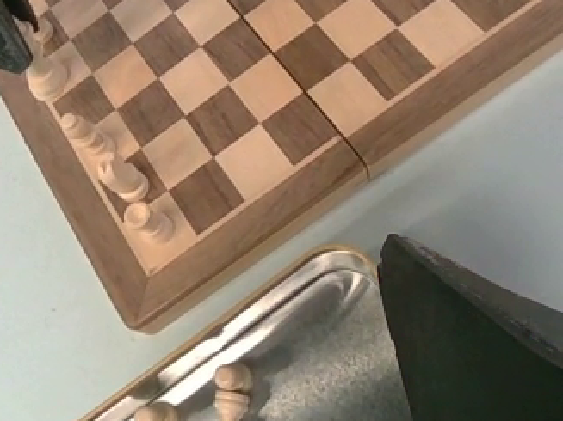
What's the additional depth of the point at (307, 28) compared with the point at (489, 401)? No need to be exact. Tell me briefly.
261mm farther.
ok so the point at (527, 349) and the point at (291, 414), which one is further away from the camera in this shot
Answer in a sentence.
The point at (291, 414), it's more distant.
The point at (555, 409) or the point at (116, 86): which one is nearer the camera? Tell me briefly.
The point at (555, 409).
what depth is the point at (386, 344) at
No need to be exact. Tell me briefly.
Somewhere near 330mm.
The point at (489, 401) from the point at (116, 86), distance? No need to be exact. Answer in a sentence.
I get 316mm.
